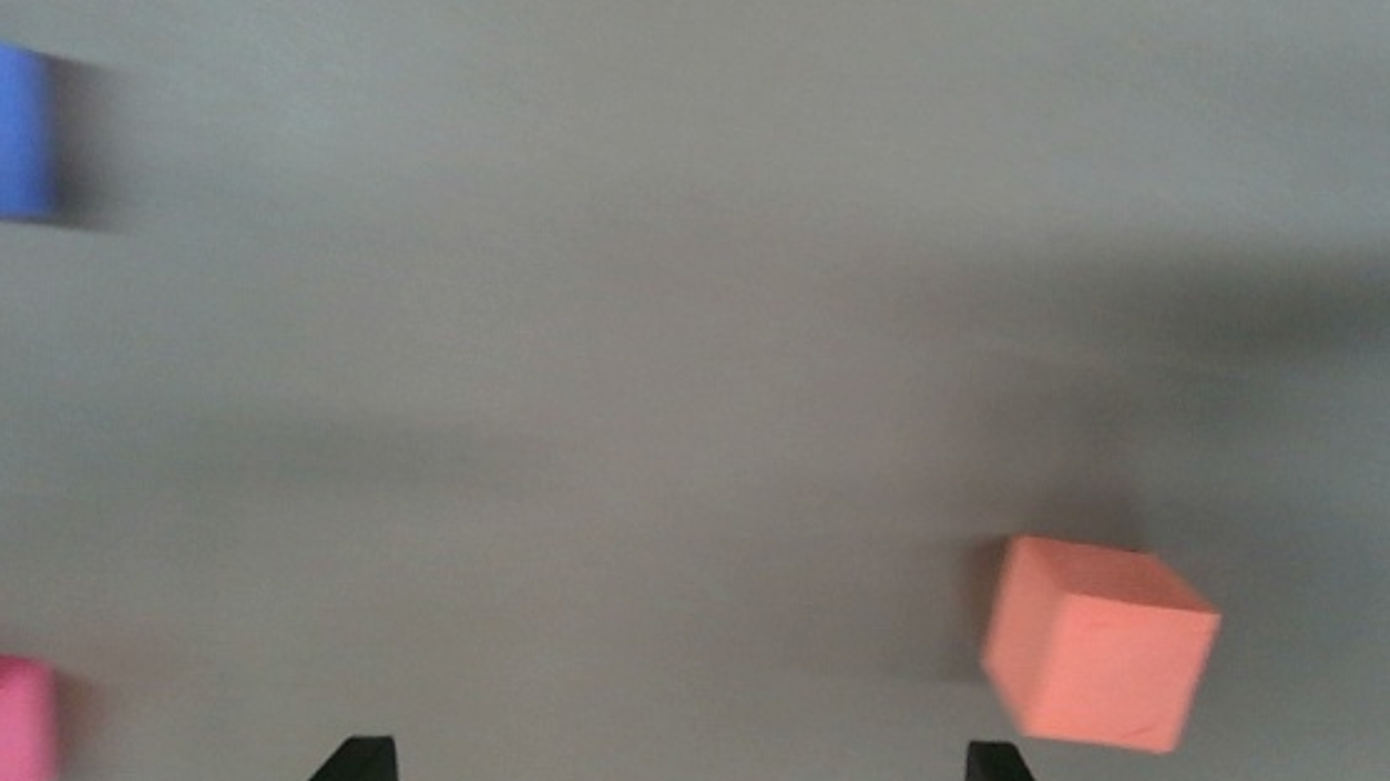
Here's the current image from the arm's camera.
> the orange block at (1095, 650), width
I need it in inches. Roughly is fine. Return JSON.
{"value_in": 3}
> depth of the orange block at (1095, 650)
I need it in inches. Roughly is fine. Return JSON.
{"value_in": 14}
